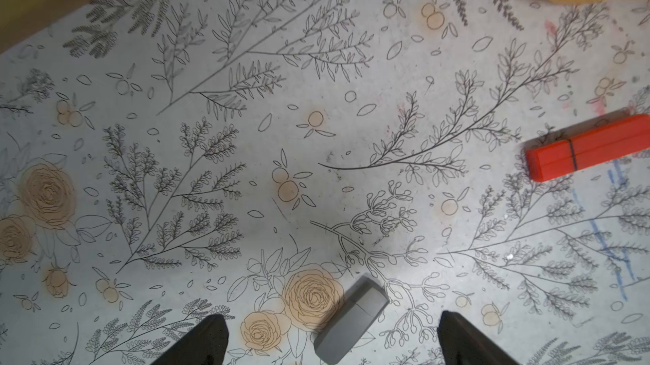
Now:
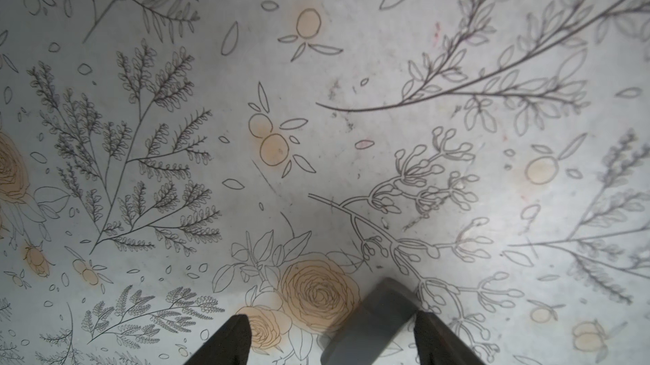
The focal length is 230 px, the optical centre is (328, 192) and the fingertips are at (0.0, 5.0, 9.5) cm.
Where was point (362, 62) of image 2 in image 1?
[347, 142]
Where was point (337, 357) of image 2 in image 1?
[327, 345]
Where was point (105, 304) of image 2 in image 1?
[118, 321]
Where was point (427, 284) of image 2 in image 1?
[389, 283]
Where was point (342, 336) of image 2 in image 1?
[331, 327]
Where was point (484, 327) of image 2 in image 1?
[428, 314]
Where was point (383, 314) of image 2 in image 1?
[362, 307]
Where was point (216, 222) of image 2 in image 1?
[238, 242]
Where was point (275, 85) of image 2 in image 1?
[292, 151]
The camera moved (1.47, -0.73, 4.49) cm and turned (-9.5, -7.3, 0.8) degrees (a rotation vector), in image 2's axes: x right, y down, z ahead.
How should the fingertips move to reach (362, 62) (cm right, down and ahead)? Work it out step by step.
In image 1: (347, 142)
Lens distortion: small
Corrected for the turn = (347, 142) rotated by (9.5, 7.3, -0.8) degrees = (378, 98)
Shift in y = 98 - 62 = 36 px
Pixels from centre = 98 - 192 = -94 px
Depth = (focal length * move down - pixels from centre * move ahead) / shift = (230 * (-0.73) - (-94) * 4.49) / 36 = (-167.9 - (-422.06)) / 36 = 254.16 / 36 = 7.1 cm
Right of the camera: about 1.0 cm
Down from the camera: about -3.7 cm
Offset = (right, down, depth) - fingertips = (1.0, -3.7, 7.1) - (0.0, 5.0, 9.5) = (1.0, -8.7, -2.4) cm
Is that point where the fingertips would close? no
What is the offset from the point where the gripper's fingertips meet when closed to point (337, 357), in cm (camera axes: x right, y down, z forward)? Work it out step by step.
In image 1: (327, 345)
Lens distortion: small
Corrected for the turn = (327, 345) rotated by (9.5, 7.3, -0.8) degrees = (357, 296)
Shift in y = 296 - 357 = -61 px
Pixels from centre = 296 - 192 = 104 px
Depth = (focal length * move down - pixels from centre * move ahead) / shift = (230 * (-0.73) - 104 * 4.49) / (-61) = (-167.9 - 466.96) / (-61) = -634.86 / (-61) = 10.4 cm
Right of the camera: about 0.4 cm
Down from the camera: about 7.0 cm
Offset = (right, down, depth) - fingertips = (0.4, 7.0, 10.4) - (0.0, 5.0, 9.5) = (0.4, 2.0, 0.9) cm
Is that point where the fingertips would close? no
